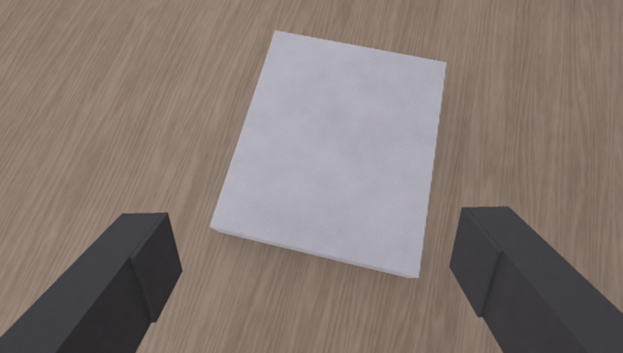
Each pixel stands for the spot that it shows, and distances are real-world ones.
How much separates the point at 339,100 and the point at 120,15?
0.207 meters

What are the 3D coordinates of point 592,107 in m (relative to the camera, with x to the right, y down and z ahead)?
(0.210, -0.051, 0.240)

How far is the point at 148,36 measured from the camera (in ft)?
0.869

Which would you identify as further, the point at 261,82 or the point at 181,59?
the point at 181,59

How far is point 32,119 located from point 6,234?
0.086 meters

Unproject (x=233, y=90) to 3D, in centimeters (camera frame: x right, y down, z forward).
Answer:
(-6.0, -6.7, 24.8)

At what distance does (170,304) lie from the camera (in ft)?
0.661

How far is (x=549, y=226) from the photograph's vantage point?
0.214m

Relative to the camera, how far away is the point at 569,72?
0.250 metres

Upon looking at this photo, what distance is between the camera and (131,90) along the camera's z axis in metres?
0.249

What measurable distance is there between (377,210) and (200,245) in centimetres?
11.7

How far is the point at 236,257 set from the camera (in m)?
0.210

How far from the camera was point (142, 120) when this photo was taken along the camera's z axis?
241mm

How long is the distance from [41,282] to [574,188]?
360 mm

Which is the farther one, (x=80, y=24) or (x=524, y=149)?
(x=80, y=24)

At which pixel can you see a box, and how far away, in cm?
[337, 154], 20.6 cm

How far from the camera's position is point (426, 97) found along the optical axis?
218 millimetres

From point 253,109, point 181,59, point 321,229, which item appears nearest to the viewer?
point 321,229
